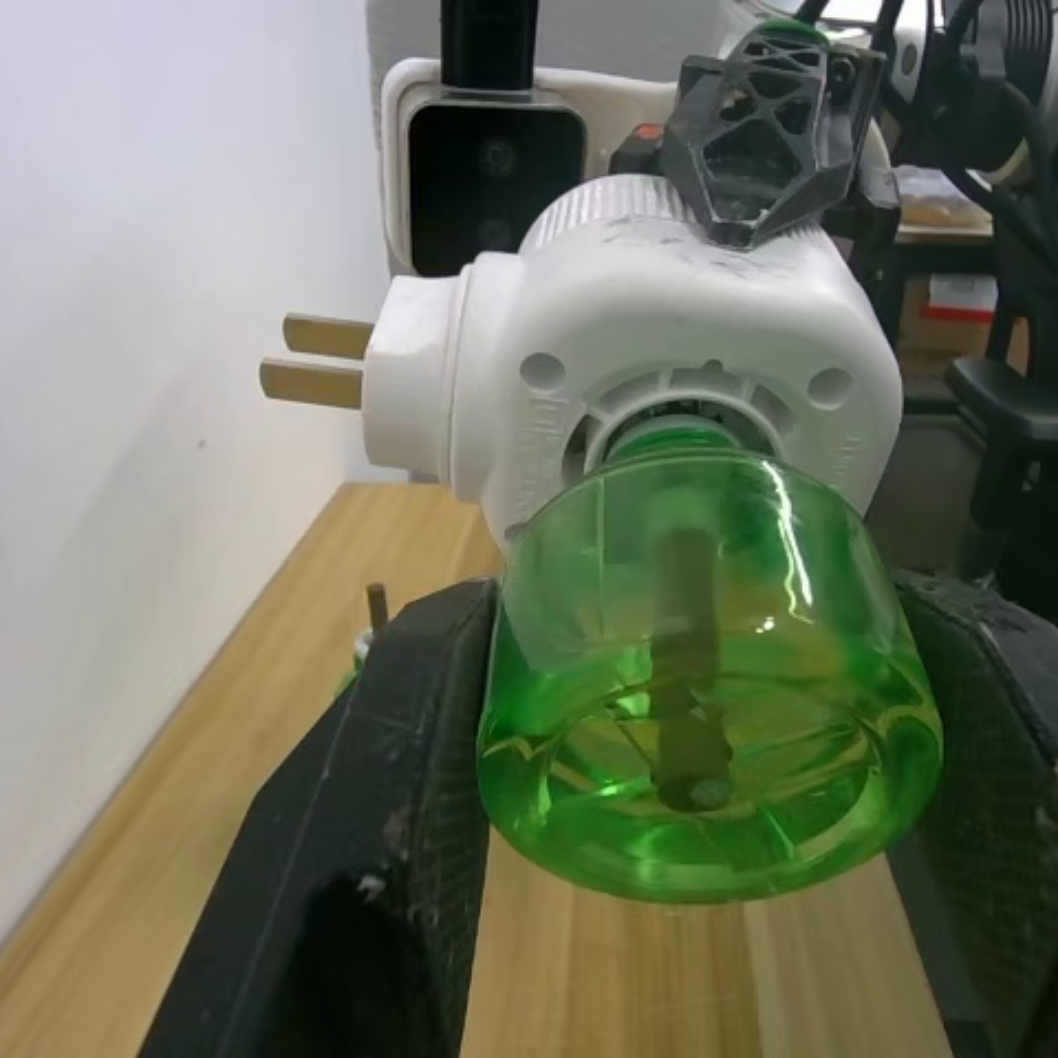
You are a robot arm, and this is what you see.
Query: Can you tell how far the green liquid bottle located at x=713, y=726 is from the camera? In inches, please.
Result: roughly 2.9 inches
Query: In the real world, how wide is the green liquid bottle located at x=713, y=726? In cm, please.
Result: roughly 3.8 centimeters
